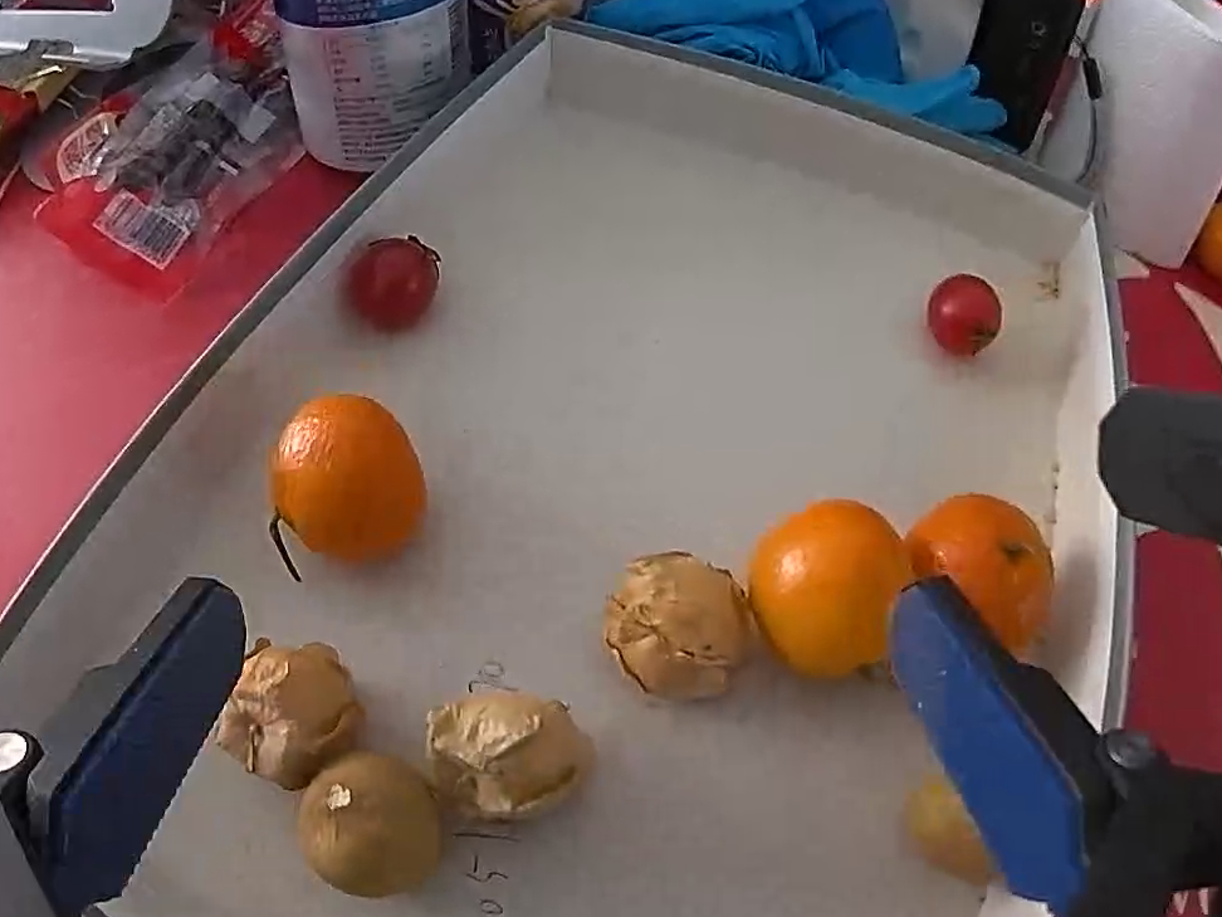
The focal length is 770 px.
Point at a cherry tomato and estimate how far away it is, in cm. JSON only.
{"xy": [392, 274], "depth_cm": 19.7}
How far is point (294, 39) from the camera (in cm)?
21.4
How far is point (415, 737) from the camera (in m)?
0.14
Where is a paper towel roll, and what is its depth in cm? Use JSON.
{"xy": [1182, 64], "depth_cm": 18.8}
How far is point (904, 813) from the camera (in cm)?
12.7
